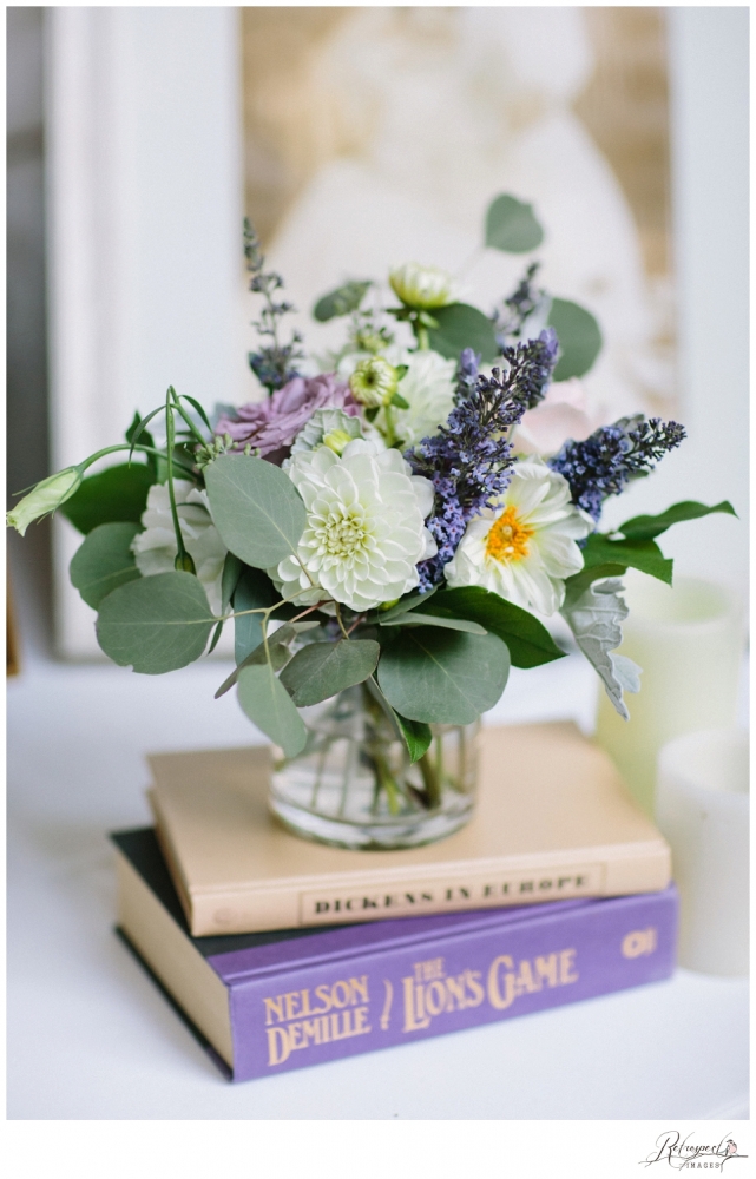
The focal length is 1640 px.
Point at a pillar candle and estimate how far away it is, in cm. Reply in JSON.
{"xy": [709, 844], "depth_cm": 80.8}
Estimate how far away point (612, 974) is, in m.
0.807
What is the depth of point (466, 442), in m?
0.680
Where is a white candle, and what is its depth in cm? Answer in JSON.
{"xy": [674, 672], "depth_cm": 86.2}
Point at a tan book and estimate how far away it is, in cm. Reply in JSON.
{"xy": [478, 865], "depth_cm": 78.3}
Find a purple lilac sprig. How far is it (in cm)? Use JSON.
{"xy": [478, 442], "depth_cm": 67.9}
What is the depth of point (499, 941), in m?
0.780
